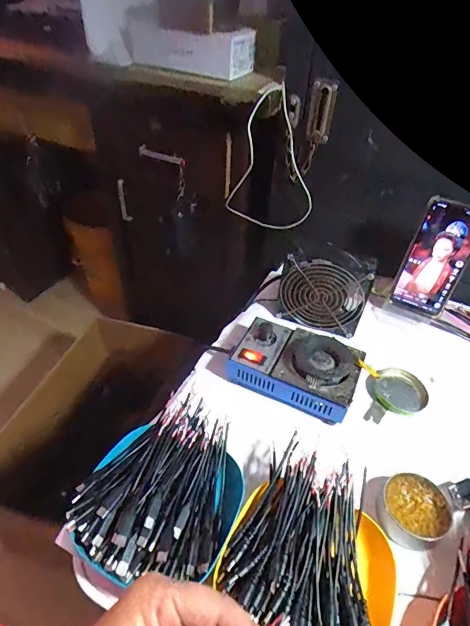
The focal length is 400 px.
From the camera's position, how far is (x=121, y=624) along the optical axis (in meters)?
0.210

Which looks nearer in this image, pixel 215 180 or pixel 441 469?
pixel 441 469

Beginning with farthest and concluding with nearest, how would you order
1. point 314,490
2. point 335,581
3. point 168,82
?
point 168,82, point 314,490, point 335,581

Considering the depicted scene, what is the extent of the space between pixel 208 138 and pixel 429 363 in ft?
1.690

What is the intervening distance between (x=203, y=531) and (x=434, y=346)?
420 millimetres

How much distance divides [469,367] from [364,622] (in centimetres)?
37.4

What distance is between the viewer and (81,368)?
3.314 ft

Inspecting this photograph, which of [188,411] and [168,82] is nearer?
[188,411]

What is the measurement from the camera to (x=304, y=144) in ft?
2.069

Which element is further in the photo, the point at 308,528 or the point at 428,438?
the point at 428,438

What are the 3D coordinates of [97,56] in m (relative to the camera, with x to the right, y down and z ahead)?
(-0.222, -0.415, 0.647)

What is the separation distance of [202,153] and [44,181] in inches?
21.70

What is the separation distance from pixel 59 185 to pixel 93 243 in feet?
0.605

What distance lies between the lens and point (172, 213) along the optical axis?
80.8 cm

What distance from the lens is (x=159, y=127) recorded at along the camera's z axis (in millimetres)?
715

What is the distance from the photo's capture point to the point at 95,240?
3.930ft

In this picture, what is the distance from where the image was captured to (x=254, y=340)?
0.514 meters

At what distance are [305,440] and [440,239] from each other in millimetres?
345

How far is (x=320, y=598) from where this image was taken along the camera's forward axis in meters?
0.317

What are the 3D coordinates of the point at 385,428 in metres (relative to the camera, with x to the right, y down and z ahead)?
(0.180, 0.138, 0.477)

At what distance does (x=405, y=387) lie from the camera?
1.687ft

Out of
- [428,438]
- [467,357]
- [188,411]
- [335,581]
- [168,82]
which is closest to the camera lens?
[335,581]

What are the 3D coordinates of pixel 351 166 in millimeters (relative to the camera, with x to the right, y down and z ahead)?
(183, -229, 624)
